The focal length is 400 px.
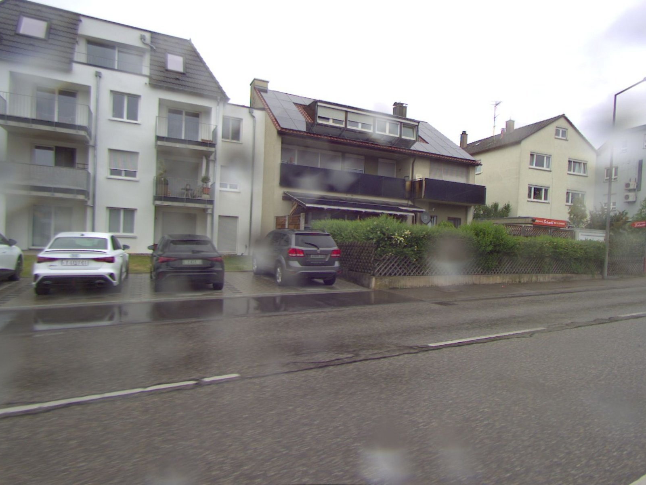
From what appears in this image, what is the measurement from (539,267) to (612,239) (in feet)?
49.8

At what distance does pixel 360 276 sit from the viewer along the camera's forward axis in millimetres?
12680

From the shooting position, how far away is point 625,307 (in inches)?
379

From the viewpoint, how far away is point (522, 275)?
15.8 metres

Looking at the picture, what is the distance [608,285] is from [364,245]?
9395mm

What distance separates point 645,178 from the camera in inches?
1507

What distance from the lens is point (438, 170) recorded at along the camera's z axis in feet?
88.4

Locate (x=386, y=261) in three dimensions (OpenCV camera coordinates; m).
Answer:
(2.02, 0.59, 12.48)

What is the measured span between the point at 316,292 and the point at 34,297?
263 inches

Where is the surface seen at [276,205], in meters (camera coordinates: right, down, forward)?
(-2.58, -1.98, 22.15)

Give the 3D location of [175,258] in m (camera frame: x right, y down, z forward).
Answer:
(-3.66, 0.39, 9.94)

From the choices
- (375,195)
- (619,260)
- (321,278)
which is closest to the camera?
(321,278)

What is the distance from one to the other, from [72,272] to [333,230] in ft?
30.3

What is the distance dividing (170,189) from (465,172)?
19502 mm

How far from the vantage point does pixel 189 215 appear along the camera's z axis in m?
22.9

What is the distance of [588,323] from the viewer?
25.1 feet

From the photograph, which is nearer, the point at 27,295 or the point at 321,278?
the point at 27,295

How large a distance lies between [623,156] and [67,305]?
49.1 metres

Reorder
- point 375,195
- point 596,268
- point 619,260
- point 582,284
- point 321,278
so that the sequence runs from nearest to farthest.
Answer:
point 321,278 → point 582,284 → point 596,268 → point 619,260 → point 375,195

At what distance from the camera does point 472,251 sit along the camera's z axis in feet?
46.7

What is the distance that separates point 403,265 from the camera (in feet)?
41.8

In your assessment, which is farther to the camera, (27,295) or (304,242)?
(304,242)

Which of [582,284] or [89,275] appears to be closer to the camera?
[89,275]
